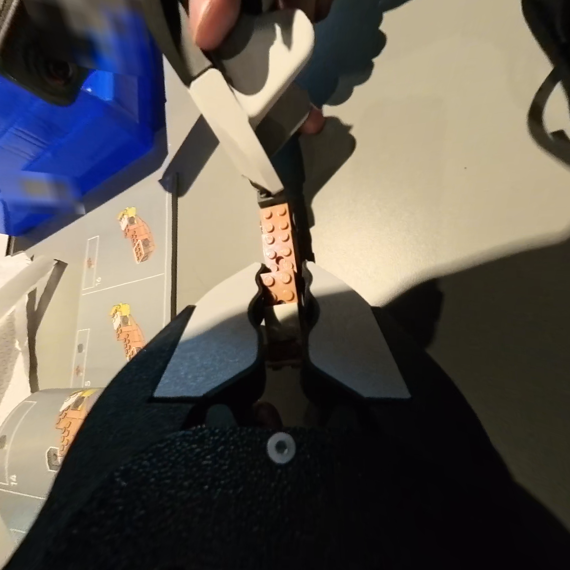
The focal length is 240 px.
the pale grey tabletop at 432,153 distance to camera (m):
0.132
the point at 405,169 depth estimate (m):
0.137
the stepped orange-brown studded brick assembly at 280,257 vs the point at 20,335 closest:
stepped orange-brown studded brick assembly at 280,257
